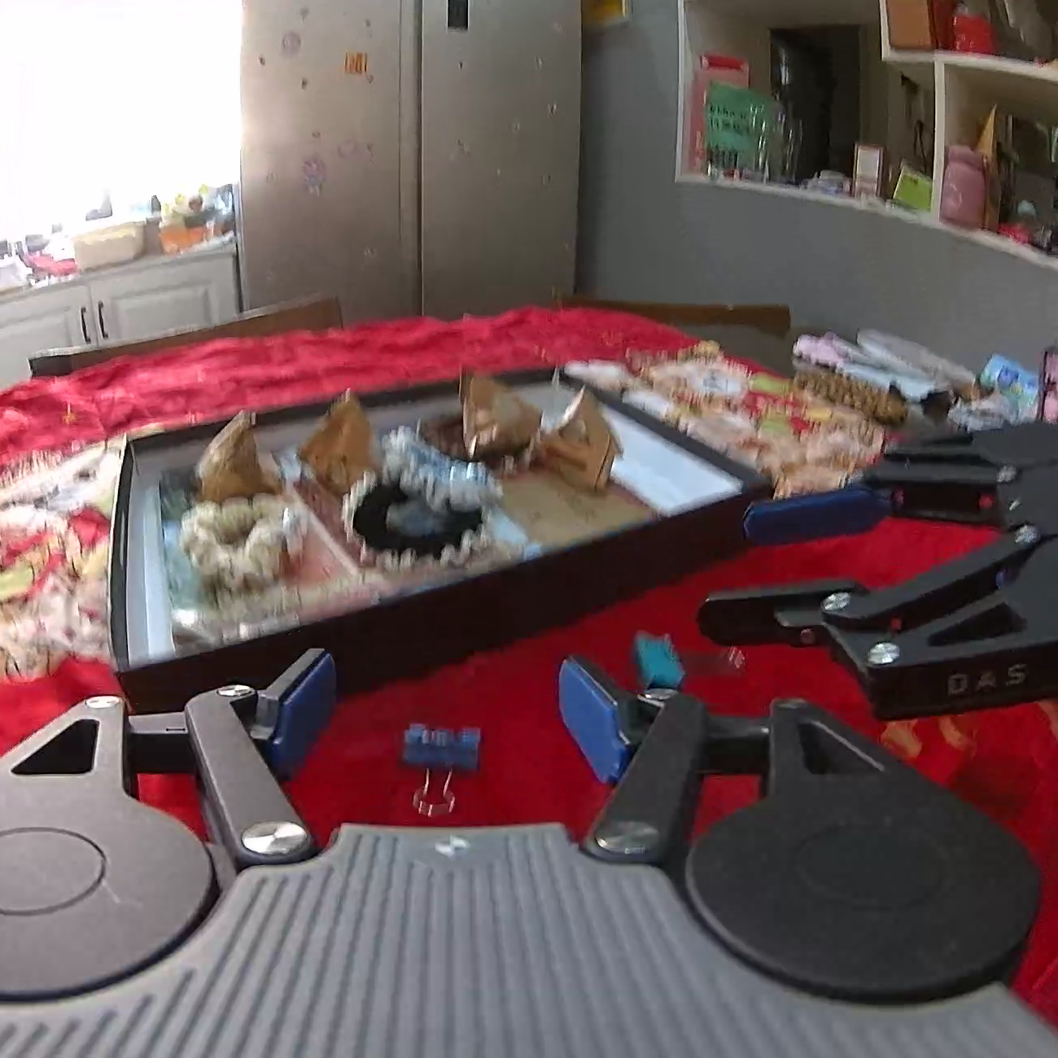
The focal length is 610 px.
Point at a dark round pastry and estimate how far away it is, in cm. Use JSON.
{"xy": [378, 526], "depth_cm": 29.0}
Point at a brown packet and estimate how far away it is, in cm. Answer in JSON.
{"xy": [337, 453], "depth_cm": 33.2}
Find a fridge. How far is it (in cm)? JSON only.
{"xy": [409, 137], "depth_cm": 128.6}
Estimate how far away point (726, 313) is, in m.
0.94
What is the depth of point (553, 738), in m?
0.21
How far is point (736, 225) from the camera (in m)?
1.13
